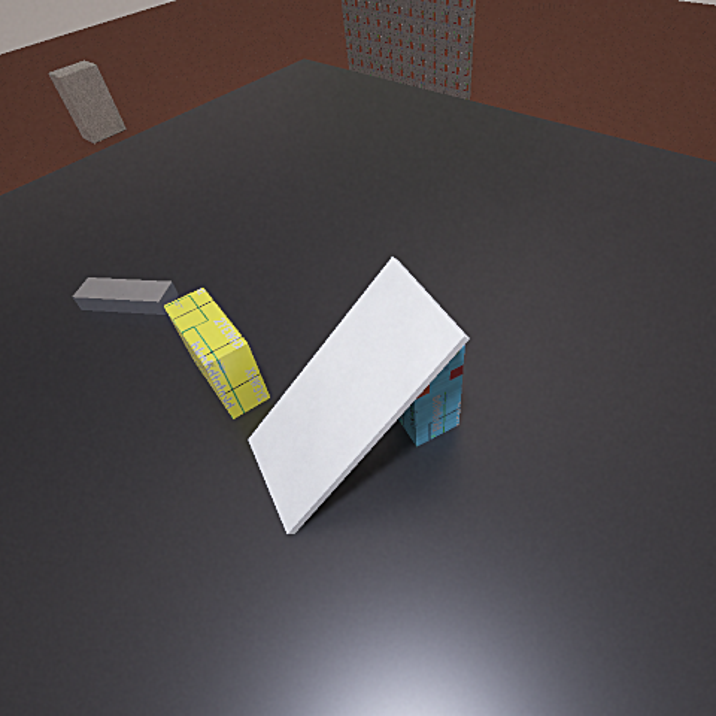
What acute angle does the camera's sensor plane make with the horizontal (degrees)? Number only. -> 41
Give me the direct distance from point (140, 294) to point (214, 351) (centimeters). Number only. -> 14
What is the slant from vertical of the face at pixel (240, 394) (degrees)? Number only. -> 0
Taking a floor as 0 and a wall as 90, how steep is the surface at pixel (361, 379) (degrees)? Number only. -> 41
